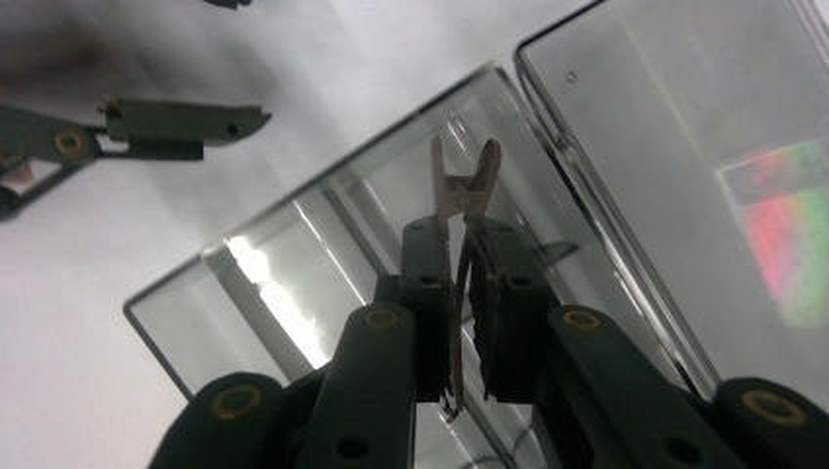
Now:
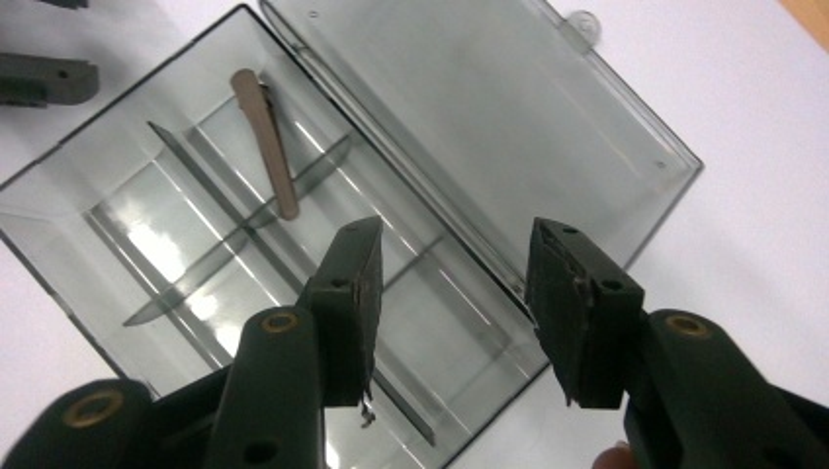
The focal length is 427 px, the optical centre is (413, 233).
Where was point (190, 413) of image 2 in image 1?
on the gripper
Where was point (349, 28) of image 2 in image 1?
[573, 67]
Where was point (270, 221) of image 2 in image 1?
hidden
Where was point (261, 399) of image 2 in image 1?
on the gripper
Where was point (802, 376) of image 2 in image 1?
out of view
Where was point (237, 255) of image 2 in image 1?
hidden
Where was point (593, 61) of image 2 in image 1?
out of view
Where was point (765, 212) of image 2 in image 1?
out of view
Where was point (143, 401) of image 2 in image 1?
on the gripper
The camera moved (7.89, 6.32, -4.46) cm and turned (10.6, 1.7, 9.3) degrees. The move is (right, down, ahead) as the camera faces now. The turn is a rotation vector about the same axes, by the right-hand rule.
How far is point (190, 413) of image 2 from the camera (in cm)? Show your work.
Same point in image 1: it moves with the camera, so can't triangulate
Depth by eye ≈ 6.1 cm
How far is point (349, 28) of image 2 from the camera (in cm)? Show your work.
Same point in image 1: (573, 67)
Lens distortion: small
Without the rotation = (573, 67) rotated by (-10.6, -1.7, -9.3) degrees = (529, 133)
Shift in x = 529 - 349 = 180 px
Pixels from centre = 529 - 413 = 116 px
Depth = (focal length · move right - pixels from centre · move ahead) / shift = (427 · 7.89 - 116 · (-4.46)) / 180 = (3369.03 - (-517.36)) / 180 = 3886.39 / 180 = 21.6 cm
